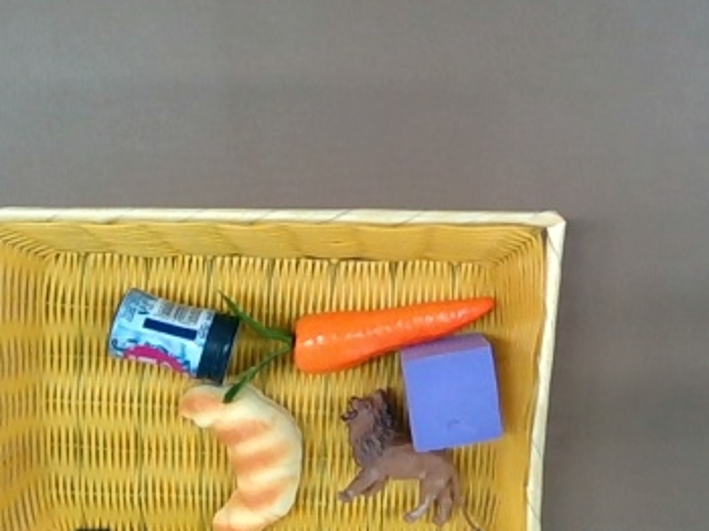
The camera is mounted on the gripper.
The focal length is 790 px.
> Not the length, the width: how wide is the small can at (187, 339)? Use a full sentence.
Side to side, the width of the small can at (187, 339) is about 41mm.
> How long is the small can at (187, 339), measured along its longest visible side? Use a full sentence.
End to end, the small can at (187, 339) spans about 79mm.
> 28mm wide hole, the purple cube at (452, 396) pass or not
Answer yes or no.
No.
